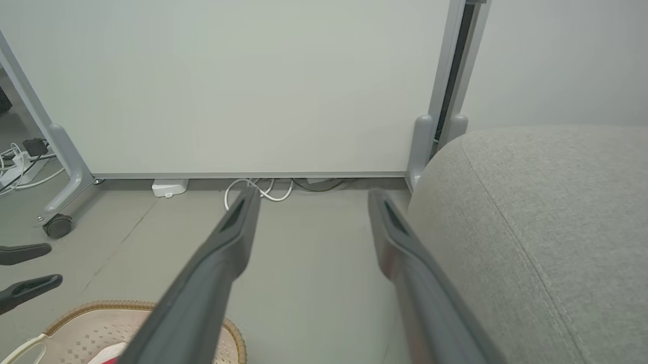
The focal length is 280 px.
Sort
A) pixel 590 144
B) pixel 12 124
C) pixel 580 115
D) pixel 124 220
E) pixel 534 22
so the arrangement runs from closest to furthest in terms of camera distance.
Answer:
1. pixel 590 144
2. pixel 534 22
3. pixel 580 115
4. pixel 124 220
5. pixel 12 124

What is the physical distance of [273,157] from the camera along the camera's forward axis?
0.733 meters

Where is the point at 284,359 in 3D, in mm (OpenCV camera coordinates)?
(-67, 303, 461)

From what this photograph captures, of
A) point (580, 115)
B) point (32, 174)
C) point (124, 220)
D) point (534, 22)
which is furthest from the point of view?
point (32, 174)

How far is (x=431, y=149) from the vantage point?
708mm

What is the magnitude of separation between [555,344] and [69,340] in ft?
1.827

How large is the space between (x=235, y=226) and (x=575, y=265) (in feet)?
0.780

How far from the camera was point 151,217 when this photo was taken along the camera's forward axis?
739mm

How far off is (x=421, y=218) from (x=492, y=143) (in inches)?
5.16

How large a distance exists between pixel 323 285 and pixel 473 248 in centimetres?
37.6

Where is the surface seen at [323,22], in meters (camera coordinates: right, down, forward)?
(-0.001, -0.314, 0.534)

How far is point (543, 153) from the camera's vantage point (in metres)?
0.296

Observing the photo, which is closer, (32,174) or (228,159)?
(228,159)

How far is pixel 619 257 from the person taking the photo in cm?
18.6

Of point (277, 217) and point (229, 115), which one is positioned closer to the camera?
point (229, 115)

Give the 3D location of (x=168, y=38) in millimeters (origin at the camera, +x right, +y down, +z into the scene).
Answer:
(-327, -300, 555)

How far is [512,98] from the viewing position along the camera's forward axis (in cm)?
61.6

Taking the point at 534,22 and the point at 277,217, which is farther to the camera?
the point at 277,217

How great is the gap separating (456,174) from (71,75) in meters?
0.839

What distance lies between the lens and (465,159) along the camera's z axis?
34.0cm

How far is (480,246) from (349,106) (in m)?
0.461

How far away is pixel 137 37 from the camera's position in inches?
21.80

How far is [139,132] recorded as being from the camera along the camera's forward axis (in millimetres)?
694
